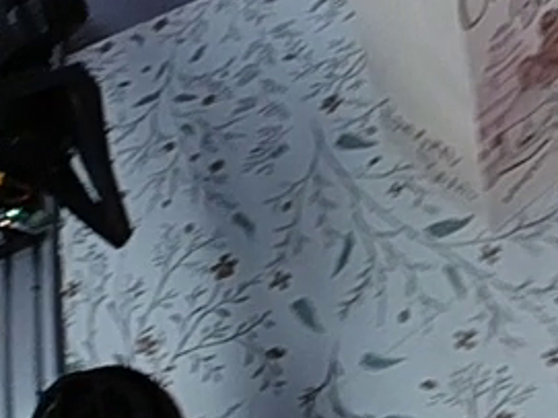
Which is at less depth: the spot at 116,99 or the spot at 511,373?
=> The spot at 511,373.
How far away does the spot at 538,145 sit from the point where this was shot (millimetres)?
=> Approx. 415 millimeters.
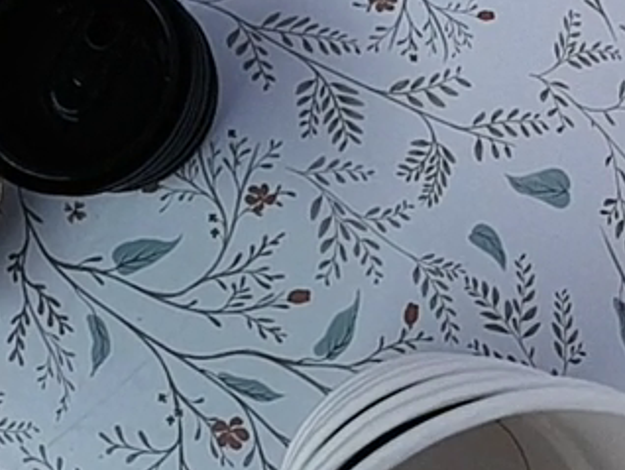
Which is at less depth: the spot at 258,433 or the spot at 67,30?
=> The spot at 67,30.
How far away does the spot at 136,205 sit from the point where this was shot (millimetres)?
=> Approx. 300 millimeters.
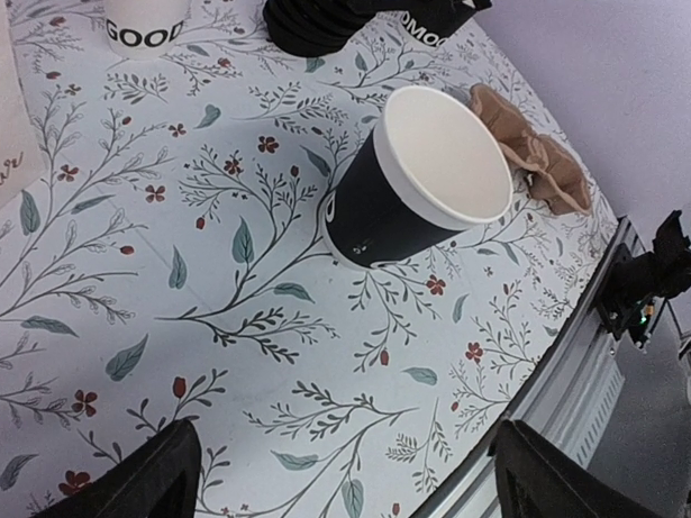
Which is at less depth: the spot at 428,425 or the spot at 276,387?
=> The spot at 276,387.
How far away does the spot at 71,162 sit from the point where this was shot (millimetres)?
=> Approx. 198 millimeters.
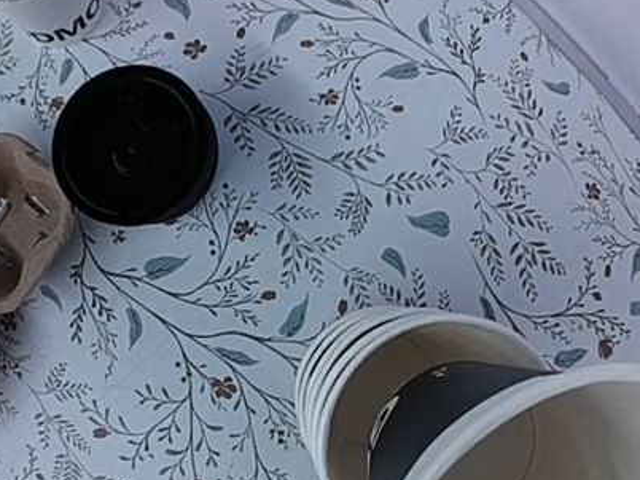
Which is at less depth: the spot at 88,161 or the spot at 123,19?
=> The spot at 88,161.
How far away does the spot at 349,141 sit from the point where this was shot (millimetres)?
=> Approx. 382 millimeters.
